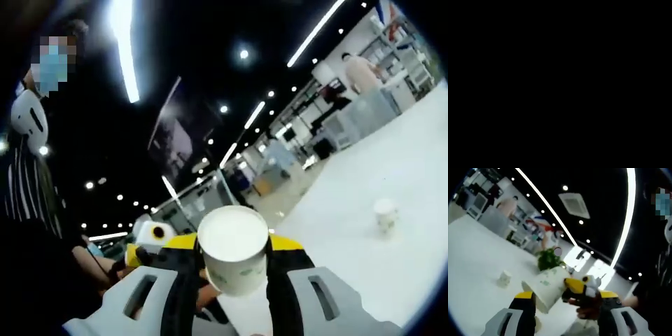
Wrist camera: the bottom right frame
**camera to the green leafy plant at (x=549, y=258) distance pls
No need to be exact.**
That's 80cm.

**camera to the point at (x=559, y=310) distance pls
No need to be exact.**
That's 46cm.

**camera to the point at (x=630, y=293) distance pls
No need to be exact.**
That's 324cm.

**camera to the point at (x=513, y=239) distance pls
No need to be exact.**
That's 253cm.

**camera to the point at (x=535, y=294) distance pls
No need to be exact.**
That's 10cm.

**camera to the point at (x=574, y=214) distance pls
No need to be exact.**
That's 260cm.

